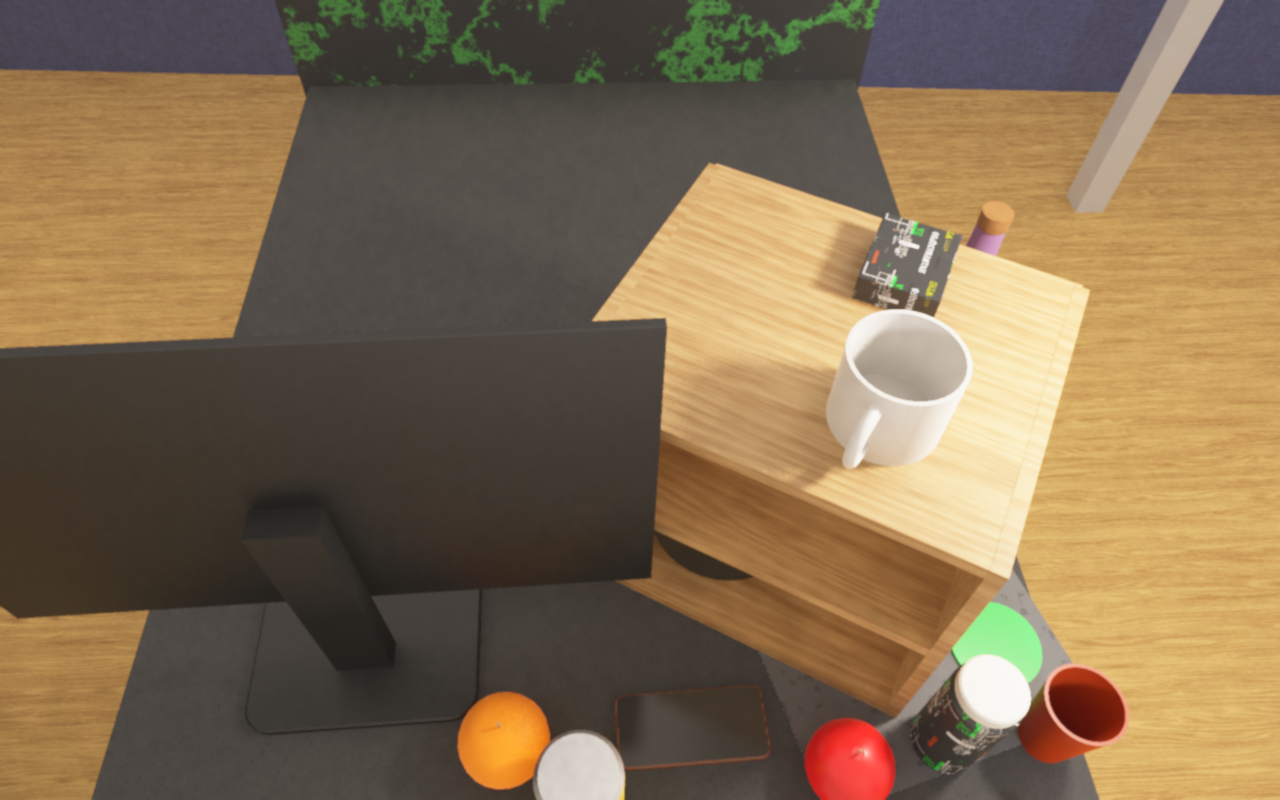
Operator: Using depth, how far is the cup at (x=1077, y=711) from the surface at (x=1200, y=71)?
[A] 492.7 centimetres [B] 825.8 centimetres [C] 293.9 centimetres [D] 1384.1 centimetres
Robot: [C] 293.9 centimetres
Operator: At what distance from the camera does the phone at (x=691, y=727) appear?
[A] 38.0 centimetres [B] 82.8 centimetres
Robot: [B] 82.8 centimetres
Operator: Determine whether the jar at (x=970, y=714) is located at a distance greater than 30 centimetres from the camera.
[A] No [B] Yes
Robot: [B] Yes
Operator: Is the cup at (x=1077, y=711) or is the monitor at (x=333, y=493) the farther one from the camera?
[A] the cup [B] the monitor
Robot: [A] the cup
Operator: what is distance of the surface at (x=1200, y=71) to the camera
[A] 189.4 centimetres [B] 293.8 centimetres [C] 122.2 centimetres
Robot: [B] 293.8 centimetres
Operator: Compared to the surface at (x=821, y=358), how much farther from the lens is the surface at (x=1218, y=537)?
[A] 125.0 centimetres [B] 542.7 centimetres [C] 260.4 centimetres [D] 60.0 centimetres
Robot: [A] 125.0 centimetres
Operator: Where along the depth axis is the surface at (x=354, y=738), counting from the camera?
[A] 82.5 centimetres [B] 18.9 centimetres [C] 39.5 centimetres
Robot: [A] 82.5 centimetres
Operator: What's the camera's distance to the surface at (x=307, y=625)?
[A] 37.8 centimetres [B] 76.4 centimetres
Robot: [B] 76.4 centimetres
